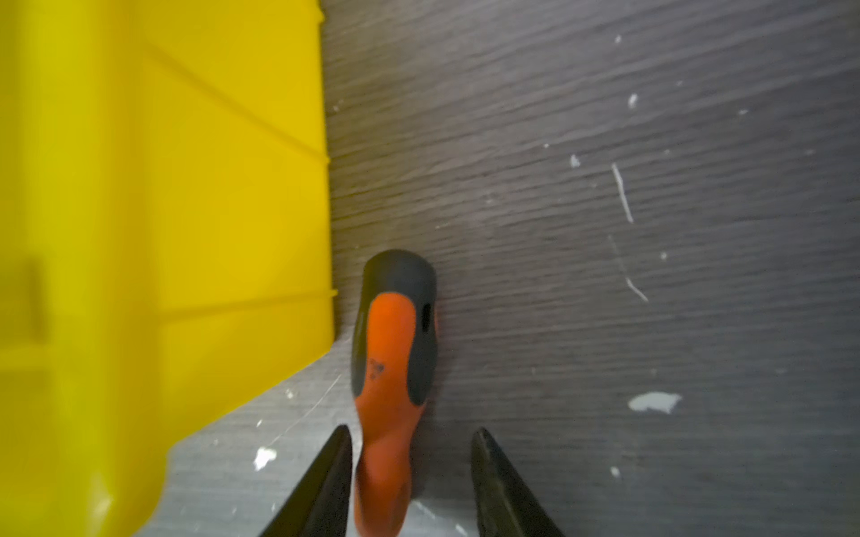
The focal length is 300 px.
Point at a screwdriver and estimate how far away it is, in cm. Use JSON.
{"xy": [395, 351], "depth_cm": 7.4}
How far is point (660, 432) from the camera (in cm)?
8.4
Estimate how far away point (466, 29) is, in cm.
9.4
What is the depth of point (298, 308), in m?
0.087
